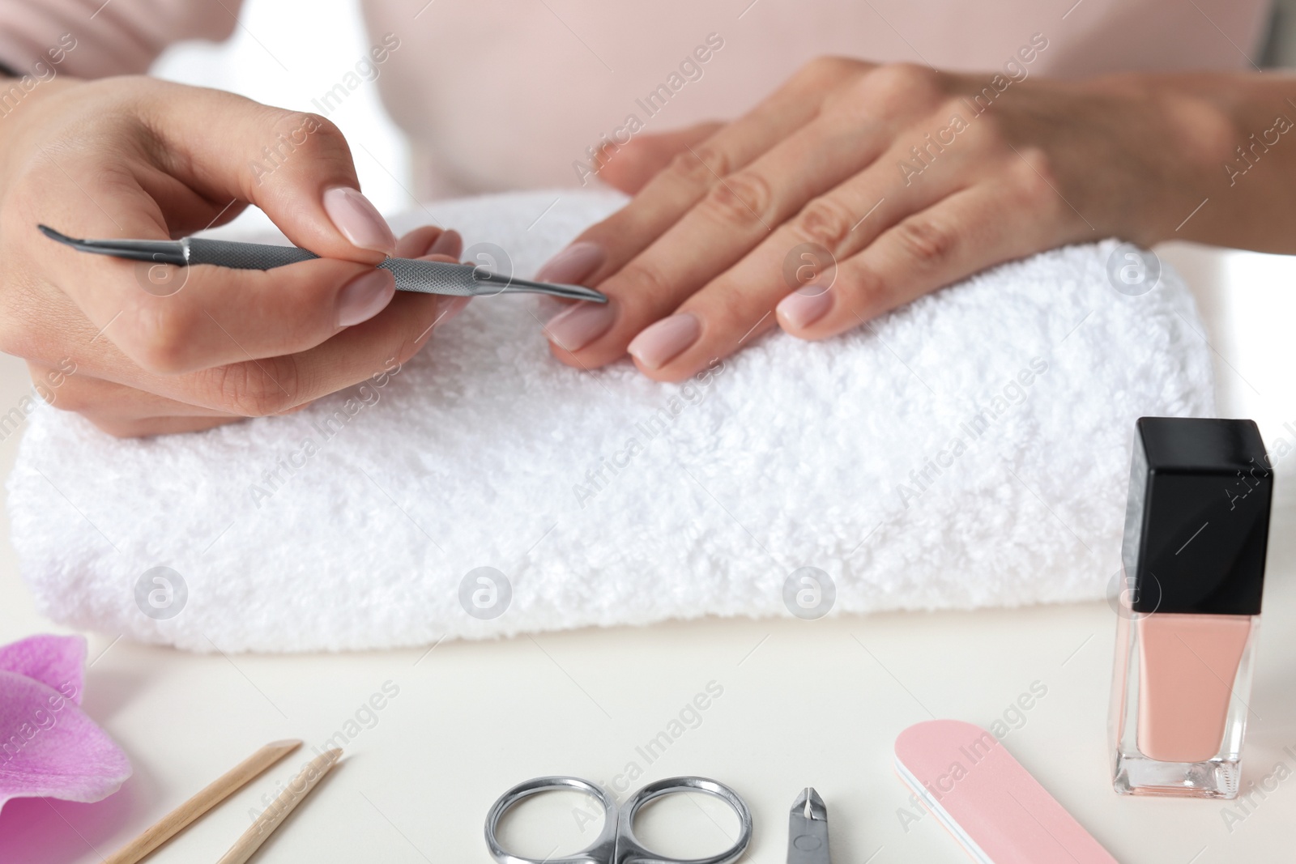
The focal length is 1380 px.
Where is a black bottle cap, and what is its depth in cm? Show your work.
Location: (1196, 516)
Edges: (1194, 611), (1202, 420)
Span in the image = √((1202 − 1194)² + (611 − 420)²) = 191 px
Real span ≈ 3.8 cm
Depth = focal length × real span / span in the image = 1380 × 3.8 / 191 = 27.5 cm
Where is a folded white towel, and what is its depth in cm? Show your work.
Location: (626, 473)
Edges: (19, 546), (1207, 401)
Span in the image = √((1207 − 19)² + (546 − 401)²) = 1197 px
Real span ≈ 28.9 cm
Depth = focal length × real span / span in the image = 1380 × 28.9 / 1197 = 33.3 cm
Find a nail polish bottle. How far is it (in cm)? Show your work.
Location: (1189, 604)
Edges: (1173, 793), (1204, 420)
Span in the image = √((1204 − 1173)² + (793 − 420)²) = 374 px
Real span ≈ 7.6 cm
Depth = focal length × real span / span in the image = 1380 × 7.6 / 374 = 28.0 cm
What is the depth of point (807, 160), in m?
0.393
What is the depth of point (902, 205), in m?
0.380
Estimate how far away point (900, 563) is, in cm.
32.9
